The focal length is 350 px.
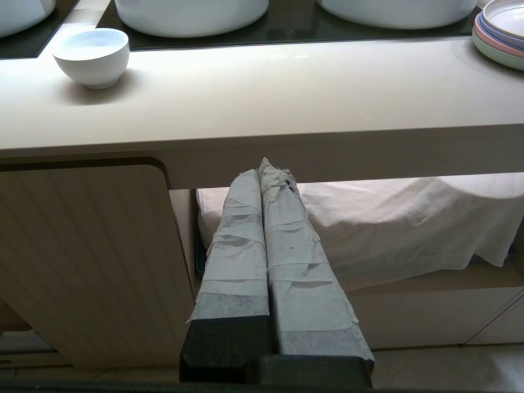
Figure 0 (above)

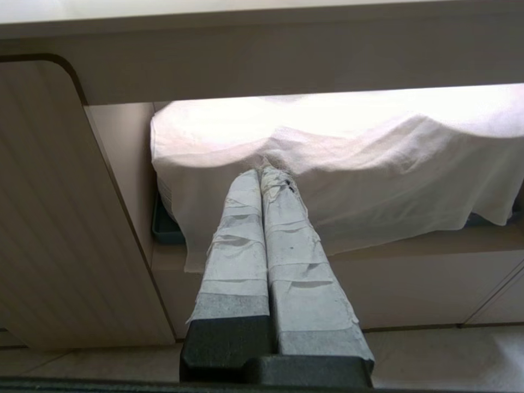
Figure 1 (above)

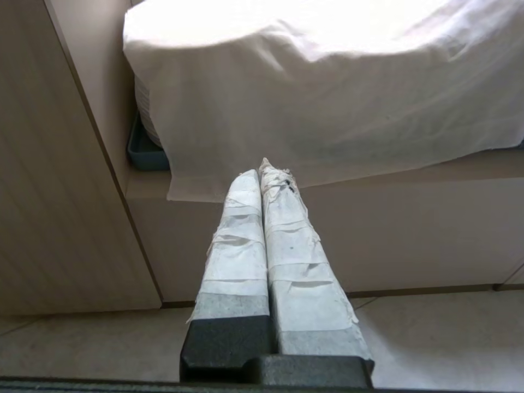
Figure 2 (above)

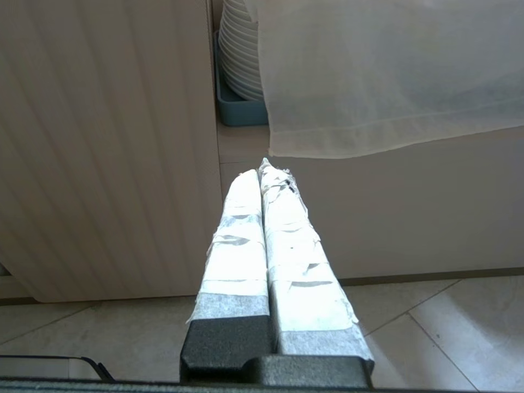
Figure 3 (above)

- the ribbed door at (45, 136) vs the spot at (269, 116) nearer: The ribbed door at (45, 136)
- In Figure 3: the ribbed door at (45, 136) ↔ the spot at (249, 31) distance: 28.6 centimetres
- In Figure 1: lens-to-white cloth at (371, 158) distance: 64.8 centimetres
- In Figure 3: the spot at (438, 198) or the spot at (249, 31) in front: The spot at (249, 31)
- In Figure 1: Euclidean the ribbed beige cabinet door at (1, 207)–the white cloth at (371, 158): 61.7 centimetres
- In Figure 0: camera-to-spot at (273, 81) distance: 54.6 centimetres
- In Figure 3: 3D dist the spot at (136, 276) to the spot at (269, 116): 39.1 centimetres
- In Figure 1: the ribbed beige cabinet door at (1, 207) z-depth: 50.2 centimetres
